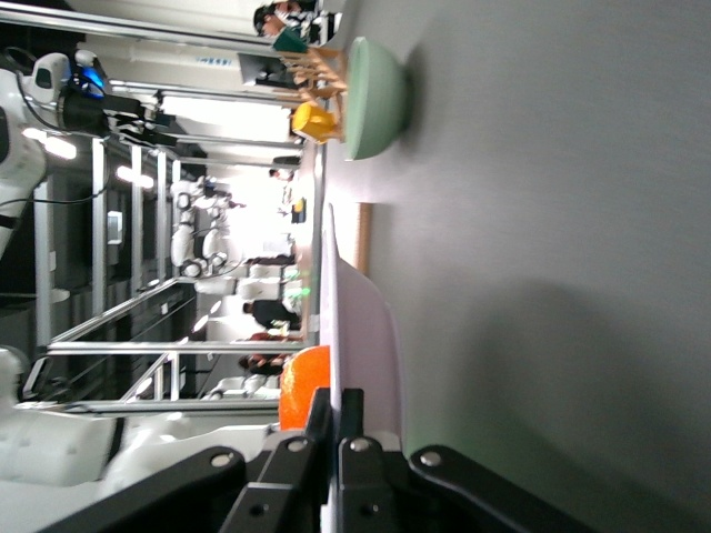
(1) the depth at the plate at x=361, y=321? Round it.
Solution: 19 cm.
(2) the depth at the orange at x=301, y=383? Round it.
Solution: 21 cm.
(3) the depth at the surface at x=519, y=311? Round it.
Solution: 23 cm.
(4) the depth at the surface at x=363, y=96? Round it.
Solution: 44 cm.
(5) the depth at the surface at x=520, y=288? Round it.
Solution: 23 cm.
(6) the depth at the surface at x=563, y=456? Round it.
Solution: 19 cm.
